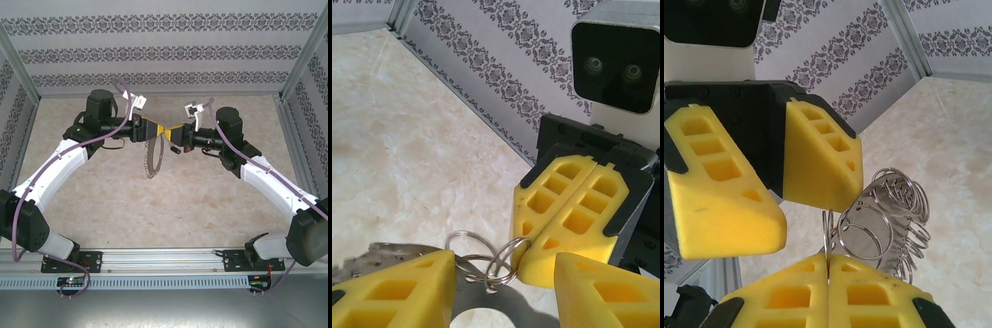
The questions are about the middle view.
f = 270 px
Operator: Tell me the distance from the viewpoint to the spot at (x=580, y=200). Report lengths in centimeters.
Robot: 12 centimeters from the camera.
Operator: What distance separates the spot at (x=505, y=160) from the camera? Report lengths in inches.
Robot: Estimated at 26 inches.
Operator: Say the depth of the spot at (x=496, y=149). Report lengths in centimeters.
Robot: I'd estimate 66 centimeters.
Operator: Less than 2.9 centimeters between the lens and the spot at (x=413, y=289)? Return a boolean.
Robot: false
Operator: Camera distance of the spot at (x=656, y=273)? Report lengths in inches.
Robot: It's roughly 6 inches from the lens.
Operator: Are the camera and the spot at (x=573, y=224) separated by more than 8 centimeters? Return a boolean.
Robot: true
